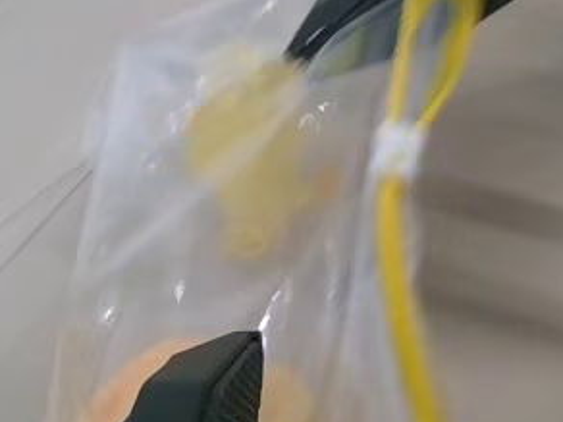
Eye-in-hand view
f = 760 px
Q1. What's the range from the camera to the spot at pixel (78, 355)?
A1. 23.0cm

Q2. I need the actual distance from the spot at pixel (363, 24) to the spot at pixel (8, 301), not the on-screen one.
A2. 14.8cm

Q3. I need the actual distance from the spot at pixel (157, 284) to the spot at pixel (10, 16), not the on-screen one.
A3. 23.3cm

Q4. From the camera, how far is the spot at pixel (8, 301)?
A4. 25.9cm

Q5. Please give distance of the spot at pixel (22, 209) from the spot at pixel (78, 355).
A5. 8.0cm

Q6. Check whether the distance from the camera to the spot at pixel (10, 16) is below 100cm. Write 1 for yes and 0 for no.
A6. 1

Q7. 10cm — is the spot at pixel (101, 417) closer than that to the camera? Write 1 for yes and 0 for no.
A7. 0

Q8. Depth reading at the spot at pixel (22, 209)?
A8. 28.8cm

